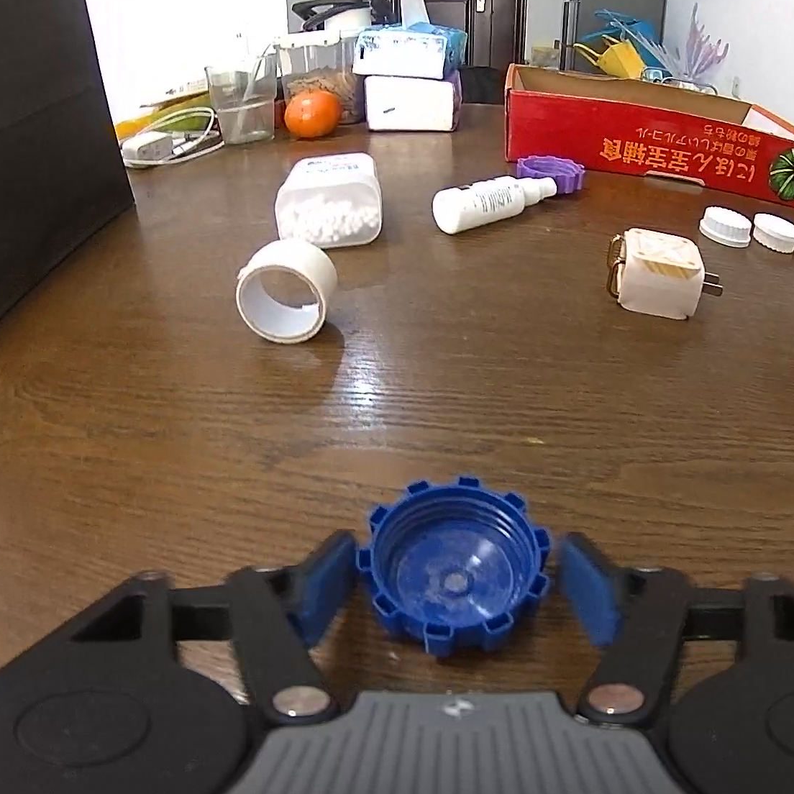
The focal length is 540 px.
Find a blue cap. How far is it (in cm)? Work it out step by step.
Position in the image: (453, 560)
Edge pixels: (364, 577), (547, 555)
Size in pixels = √((547 - 364)² + (577 - 555)²) = 184 px
Actual size ≈ 5.0 cm
Depth = focal length × actual size / size in pixels = 540 × 5.0 / 184 = 14.7 cm
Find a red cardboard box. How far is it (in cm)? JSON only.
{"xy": [613, 125], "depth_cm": 40.6}
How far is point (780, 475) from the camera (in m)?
0.187
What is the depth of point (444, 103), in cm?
50.8
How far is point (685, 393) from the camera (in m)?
0.221
